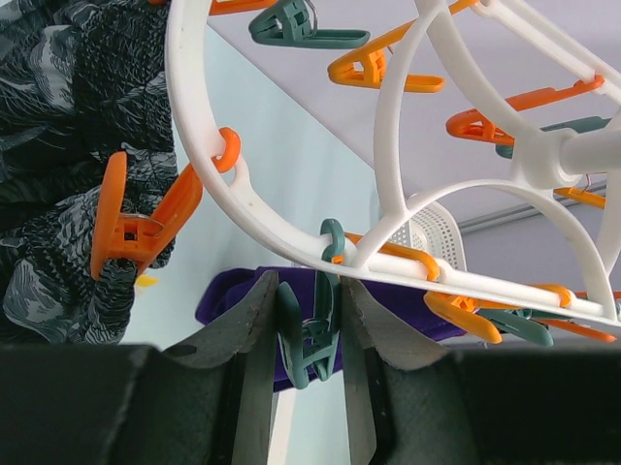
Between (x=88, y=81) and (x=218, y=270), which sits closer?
(x=88, y=81)

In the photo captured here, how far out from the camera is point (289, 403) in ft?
1.740

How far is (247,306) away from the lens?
10.8 centimetres

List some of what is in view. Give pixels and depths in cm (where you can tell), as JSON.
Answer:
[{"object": "white hanger", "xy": [192, 136]}, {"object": "teal clothespin", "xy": [309, 349], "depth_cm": 13.5}]

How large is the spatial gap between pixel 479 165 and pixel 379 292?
64.0 cm

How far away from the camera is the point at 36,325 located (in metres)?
0.170

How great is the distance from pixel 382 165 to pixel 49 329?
0.527 ft

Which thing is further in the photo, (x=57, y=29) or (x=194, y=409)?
(x=57, y=29)

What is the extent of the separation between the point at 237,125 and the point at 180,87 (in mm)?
500

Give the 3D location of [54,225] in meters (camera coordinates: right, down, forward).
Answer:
(-0.097, -0.002, 0.154)

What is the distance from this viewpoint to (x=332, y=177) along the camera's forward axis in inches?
28.72

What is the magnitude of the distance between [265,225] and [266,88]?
0.593 meters

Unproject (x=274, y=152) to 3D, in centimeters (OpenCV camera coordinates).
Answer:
(-4.0, -12.8, 62.2)

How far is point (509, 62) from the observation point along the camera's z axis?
59.0 centimetres

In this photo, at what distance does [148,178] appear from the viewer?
0.226 m

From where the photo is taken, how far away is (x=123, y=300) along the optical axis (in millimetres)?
130

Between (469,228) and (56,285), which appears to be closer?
(56,285)

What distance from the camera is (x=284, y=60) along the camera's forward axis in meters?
0.631
